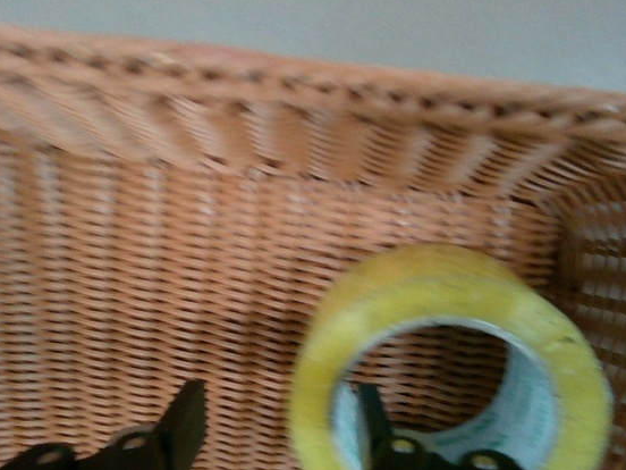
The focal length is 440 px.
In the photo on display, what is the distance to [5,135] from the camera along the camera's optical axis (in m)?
0.18

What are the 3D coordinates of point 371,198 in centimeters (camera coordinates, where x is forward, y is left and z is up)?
(19.4, -2.6, 1.6)

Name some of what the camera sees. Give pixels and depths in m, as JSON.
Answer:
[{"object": "tape", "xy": [451, 374], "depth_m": 0.209}]

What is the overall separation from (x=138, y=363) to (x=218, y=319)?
1.86 inches

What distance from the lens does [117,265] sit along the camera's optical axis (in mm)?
203

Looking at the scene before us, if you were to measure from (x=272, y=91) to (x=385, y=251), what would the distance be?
92 mm

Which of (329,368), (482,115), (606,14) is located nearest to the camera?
(482,115)

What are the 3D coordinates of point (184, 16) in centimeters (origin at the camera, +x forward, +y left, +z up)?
(18.7, 5.4, 9.2)

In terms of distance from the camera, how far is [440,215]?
0.20 metres

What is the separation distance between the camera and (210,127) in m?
0.16

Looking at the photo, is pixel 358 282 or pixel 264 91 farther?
pixel 358 282

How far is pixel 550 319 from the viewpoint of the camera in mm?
146

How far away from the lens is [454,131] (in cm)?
14.1

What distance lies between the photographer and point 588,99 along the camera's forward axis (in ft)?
0.43

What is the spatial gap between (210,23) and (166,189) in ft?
0.24

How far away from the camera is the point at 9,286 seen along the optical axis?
20.6cm

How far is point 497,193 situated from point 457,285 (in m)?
0.06

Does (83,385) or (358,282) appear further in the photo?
(83,385)
